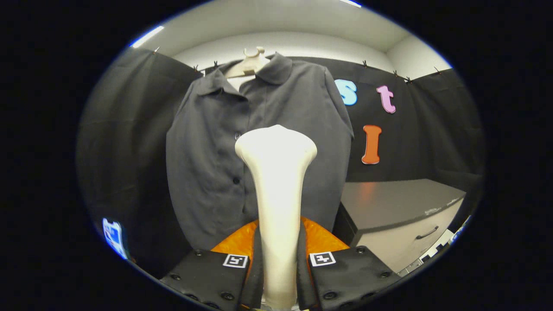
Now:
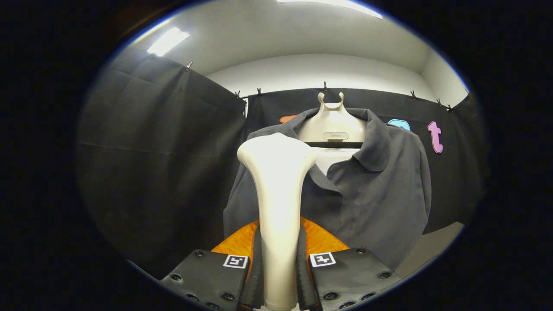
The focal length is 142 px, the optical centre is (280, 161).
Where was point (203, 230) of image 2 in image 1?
[164, 193]
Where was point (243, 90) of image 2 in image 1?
[201, 64]
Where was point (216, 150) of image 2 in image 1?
[173, 116]
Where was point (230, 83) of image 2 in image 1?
[191, 59]
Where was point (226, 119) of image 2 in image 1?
[183, 89]
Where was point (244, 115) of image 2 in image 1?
hidden
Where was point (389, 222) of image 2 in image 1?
[296, 122]
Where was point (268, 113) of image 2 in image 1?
hidden
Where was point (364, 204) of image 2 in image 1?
[265, 105]
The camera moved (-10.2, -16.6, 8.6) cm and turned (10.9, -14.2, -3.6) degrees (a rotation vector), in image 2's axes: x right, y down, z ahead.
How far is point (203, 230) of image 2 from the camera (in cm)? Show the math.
Match in image 1: (164, 193)
Lens distortion: too large to triangulate
Depth ≈ 68.8 cm
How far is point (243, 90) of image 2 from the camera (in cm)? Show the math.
Match in image 1: (201, 64)
Lens distortion: too large to triangulate
Depth ≈ 146.1 cm
